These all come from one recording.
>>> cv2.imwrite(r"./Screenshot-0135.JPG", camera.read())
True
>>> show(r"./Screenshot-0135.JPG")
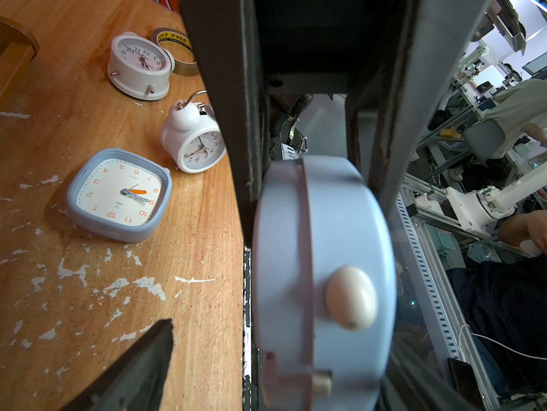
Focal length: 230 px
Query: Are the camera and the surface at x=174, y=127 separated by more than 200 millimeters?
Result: Yes
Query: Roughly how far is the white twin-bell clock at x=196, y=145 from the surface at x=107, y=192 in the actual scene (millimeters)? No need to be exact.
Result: 118
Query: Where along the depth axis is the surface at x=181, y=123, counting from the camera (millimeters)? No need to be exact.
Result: 268
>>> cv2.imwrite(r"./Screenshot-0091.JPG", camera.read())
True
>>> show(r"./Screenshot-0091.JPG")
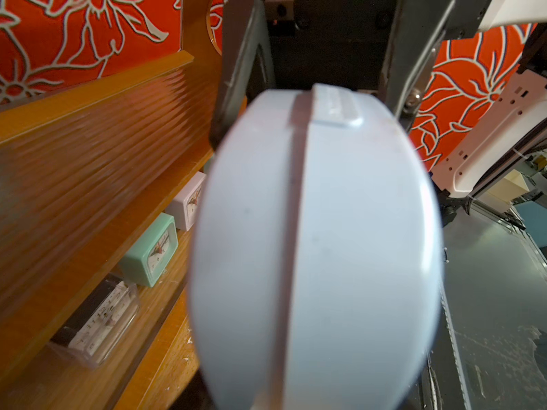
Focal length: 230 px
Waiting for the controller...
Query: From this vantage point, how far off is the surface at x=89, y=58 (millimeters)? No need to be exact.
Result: 524
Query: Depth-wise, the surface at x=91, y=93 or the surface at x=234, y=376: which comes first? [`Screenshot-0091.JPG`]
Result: surface at x=234, y=376
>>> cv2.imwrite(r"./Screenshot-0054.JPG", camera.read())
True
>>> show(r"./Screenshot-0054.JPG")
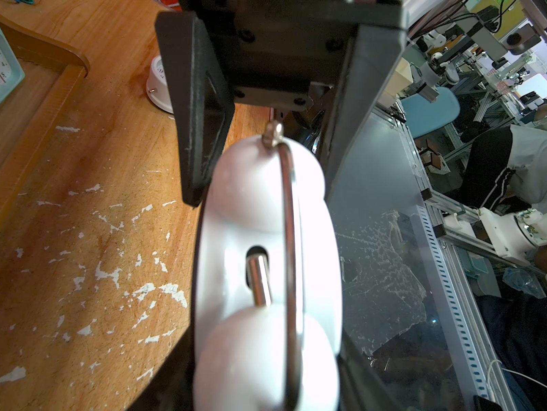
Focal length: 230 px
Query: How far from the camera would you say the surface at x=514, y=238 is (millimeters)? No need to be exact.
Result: 709
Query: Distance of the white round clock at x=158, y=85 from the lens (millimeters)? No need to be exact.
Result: 342
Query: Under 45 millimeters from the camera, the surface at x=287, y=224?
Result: No
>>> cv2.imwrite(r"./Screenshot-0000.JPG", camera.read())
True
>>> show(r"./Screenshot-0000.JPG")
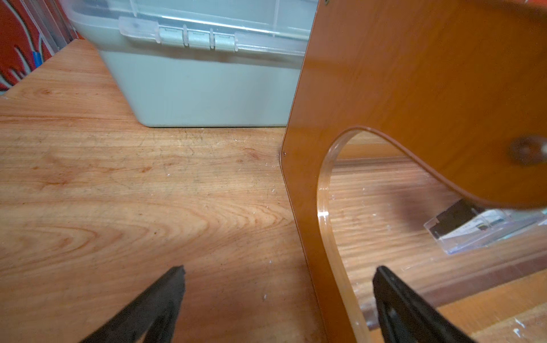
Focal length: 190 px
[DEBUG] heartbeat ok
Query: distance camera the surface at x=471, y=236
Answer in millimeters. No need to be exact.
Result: 159
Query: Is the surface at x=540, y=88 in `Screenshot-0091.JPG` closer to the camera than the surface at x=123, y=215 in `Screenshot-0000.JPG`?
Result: No
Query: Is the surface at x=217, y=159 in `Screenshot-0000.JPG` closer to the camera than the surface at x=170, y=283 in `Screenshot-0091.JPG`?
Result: Yes
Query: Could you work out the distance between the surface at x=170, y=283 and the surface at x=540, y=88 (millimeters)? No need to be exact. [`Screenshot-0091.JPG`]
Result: 562
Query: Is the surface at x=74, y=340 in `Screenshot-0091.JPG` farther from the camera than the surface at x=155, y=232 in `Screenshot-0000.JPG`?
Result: Yes
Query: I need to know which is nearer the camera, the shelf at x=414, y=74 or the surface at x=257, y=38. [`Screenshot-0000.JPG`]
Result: shelf at x=414, y=74
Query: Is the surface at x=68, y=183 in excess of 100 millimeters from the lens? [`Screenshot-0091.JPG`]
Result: Yes
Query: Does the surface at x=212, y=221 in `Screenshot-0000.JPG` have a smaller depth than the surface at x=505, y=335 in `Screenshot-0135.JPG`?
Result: Yes
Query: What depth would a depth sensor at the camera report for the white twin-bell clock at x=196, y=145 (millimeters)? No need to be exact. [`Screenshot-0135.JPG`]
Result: 308
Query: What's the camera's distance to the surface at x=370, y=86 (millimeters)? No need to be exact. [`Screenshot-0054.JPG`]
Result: 89
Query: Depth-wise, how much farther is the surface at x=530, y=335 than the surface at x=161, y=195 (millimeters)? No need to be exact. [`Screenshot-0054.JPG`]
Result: 378
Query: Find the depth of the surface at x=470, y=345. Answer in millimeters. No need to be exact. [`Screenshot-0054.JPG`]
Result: 507
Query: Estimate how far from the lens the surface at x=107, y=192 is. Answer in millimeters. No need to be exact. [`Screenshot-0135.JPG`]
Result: 249
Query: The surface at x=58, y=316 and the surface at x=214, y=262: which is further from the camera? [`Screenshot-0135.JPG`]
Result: surface at x=214, y=262
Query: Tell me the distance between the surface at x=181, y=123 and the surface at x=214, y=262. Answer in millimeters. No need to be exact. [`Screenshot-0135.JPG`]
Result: 169
